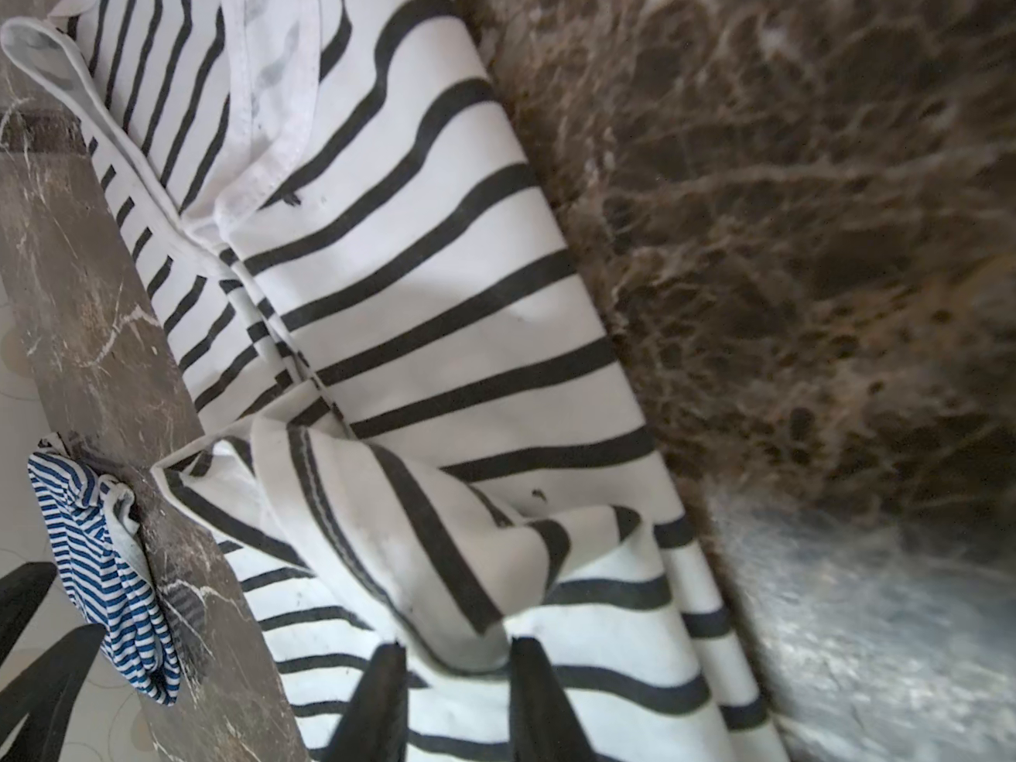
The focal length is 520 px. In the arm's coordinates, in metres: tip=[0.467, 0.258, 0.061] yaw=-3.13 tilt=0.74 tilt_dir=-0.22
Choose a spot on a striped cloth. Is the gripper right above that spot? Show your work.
Striped cloth: pixel (84, 503)
Spot straight below the gripper: (474, 656)
Gap right in the picture ≈ -0.375 m
Gap up in the picture ≈ -0.124 m (as if seen from straight overhead; perspective puts the point's pixel above the landing spot)
Picture right, in the arm's axes = (cos(yaw), sin(yaw)) = (cos(-3.13), sin(-3.13)) = (-1.000, -0.012)
Picture up, in the arm's axes = (-sin(yaw), cos(yaw)) = (0.012, -1.000)
Move = gap right × picture right + gap up × picture up = -0.375 × (-1.000, -0.012) + (-0.124) × (0.012, -1.000) = (0.374, 0.129) m
Goal = tip + move = (0.467, 0.258) + (0.374, 0.129) = (0.841, 0.387) m
Distance to move = √(0.374² + 0.129²) = 0.396 m
Lined up (within 0.02 m)? 0.396 ≥ 0.02, so no
